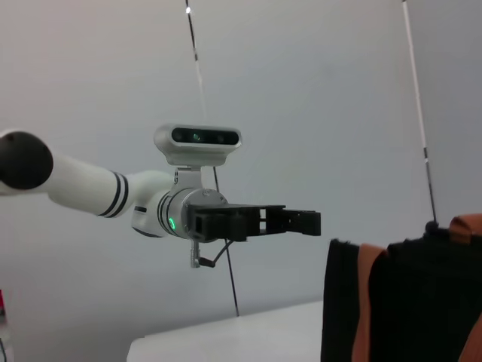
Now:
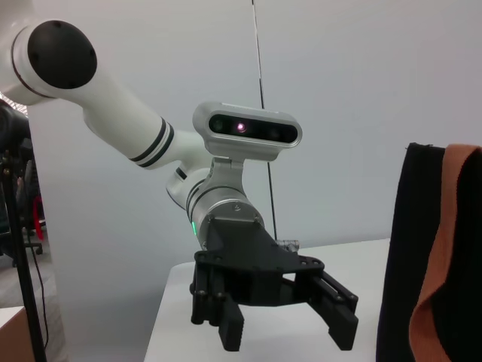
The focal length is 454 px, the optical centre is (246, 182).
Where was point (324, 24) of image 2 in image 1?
[268, 100]
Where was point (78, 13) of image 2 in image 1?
[32, 99]
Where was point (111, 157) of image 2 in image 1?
[68, 234]
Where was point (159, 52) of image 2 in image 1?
[112, 132]
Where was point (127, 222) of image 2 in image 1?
[85, 298]
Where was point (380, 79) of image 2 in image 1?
[323, 147]
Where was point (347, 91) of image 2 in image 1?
[294, 160]
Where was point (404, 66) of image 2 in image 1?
[344, 135]
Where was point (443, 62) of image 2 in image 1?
[379, 129]
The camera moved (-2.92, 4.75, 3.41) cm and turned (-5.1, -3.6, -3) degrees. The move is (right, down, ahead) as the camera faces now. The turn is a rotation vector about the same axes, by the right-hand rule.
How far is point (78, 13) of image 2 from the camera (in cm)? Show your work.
Match in image 1: (32, 99)
Lens distortion: small
Corrected for the turn = (32, 99) rotated by (5.1, 3.6, 3) degrees = (67, 49)
Disparity in y = 49 - 13 = 36 px
Pixels from centre = 49 - 182 = -133 px
Depth = (focal length * move down - pixels from centre * move ahead) / disparity = (454 * 4.75 - (-133) * 3.41) / 36 = (2156.5 - (-453.53)) / 36 = 2610.03 / 36 = 72.5 cm
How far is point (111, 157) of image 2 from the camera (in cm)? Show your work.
Match in image 1: (68, 234)
Lens distortion: small
Corrected for the turn = (68, 234) rotated by (5.1, 3.6, 3) degrees = (100, 184)
Disparity in y = 184 - 157 = 27 px
Pixels from centre = 184 - 182 = 2 px
Depth = (focal length * move down - pixels from centre * move ahead) / disparity = (454 * 4.75 - 2 * 3.41) / 27 = (2156.5 - 6.82) / 27 = 2149.68 / 27 = 79.6 cm
